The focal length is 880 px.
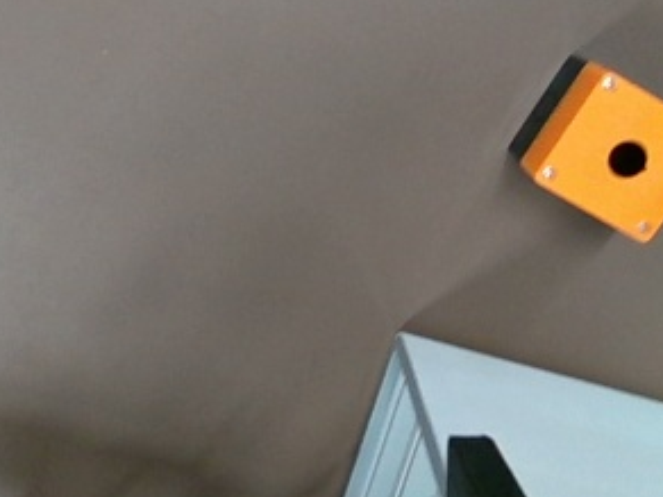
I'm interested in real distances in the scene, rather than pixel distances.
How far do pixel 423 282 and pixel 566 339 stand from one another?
104mm

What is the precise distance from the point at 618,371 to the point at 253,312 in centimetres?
24.8

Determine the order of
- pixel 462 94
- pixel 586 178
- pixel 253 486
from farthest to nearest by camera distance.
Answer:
pixel 253 486
pixel 462 94
pixel 586 178

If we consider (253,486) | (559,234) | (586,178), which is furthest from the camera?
(253,486)

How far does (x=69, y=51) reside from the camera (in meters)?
0.521

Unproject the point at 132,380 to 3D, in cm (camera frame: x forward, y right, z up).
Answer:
(60.9, -13.7, -9.0)

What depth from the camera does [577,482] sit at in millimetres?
484

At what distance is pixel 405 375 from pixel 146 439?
0.640 ft

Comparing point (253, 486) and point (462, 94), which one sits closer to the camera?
point (462, 94)

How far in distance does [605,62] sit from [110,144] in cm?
31.0

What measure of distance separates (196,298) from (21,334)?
4.87 inches

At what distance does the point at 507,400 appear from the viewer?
0.551 m

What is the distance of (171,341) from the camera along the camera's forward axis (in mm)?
599

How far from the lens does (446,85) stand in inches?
21.27

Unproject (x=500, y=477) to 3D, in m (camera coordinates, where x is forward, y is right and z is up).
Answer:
(0.140, 0.025, -0.034)

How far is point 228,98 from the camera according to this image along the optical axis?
537 mm

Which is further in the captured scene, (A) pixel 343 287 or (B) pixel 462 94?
(A) pixel 343 287

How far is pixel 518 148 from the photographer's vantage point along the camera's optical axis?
0.556 metres

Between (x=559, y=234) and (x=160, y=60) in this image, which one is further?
(x=559, y=234)

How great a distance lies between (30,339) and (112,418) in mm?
81

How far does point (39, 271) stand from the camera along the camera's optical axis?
0.575 m

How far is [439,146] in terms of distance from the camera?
0.555 m

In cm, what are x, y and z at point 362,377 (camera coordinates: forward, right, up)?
(61.6, 1.9, -8.6)
